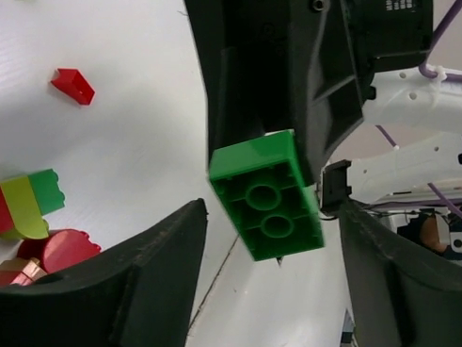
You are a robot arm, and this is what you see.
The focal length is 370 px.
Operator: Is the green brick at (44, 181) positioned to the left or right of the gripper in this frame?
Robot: For the green brick at (44, 181), it's left.
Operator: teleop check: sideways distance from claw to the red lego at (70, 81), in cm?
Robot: Probably 17.9 centimetres left.
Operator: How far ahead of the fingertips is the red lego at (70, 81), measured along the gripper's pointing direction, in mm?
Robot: Estimated 175 millimetres.
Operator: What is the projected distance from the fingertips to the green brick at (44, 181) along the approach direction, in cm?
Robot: Something like 8.4 centimetres.
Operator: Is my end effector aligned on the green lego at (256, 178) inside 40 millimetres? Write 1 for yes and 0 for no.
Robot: 1
